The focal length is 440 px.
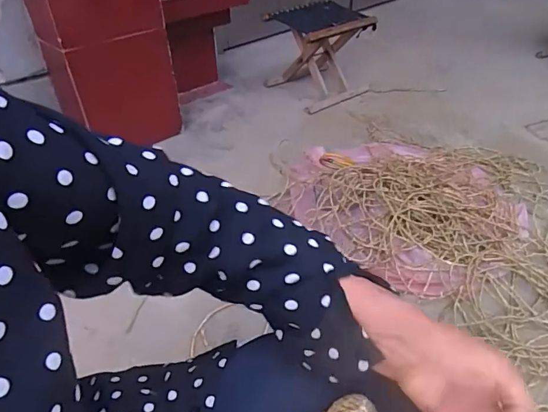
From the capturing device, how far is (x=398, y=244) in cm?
100.6

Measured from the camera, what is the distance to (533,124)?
160.3 cm

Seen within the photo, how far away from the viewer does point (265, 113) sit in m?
1.517

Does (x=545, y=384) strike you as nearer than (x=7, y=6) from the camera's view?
Yes

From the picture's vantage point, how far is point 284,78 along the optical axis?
176.5 cm

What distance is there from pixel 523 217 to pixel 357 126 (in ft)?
2.174

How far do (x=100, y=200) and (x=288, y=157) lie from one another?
1128 millimetres

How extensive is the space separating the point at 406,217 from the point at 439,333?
2.492 feet

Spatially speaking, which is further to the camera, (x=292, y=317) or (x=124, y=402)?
(x=124, y=402)

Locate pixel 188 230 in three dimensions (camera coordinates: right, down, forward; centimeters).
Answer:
(-6.3, 1.7, 33.7)

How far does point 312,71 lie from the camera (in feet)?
5.582

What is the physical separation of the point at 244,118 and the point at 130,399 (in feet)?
3.994

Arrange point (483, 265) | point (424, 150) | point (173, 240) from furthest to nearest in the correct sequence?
1. point (424, 150)
2. point (483, 265)
3. point (173, 240)

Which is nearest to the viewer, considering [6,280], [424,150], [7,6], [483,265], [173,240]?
[6,280]

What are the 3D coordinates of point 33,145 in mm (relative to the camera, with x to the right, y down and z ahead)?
(-133, -35, 253)

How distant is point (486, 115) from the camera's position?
169.4 cm

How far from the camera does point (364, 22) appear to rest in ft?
4.886

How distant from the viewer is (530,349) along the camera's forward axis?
2.815 feet

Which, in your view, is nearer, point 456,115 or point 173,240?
point 173,240

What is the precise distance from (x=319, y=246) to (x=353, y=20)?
4.370 feet

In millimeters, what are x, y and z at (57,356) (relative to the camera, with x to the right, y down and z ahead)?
(-114, 79, 249)

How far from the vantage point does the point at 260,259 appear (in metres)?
0.337

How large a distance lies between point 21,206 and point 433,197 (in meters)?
1.037
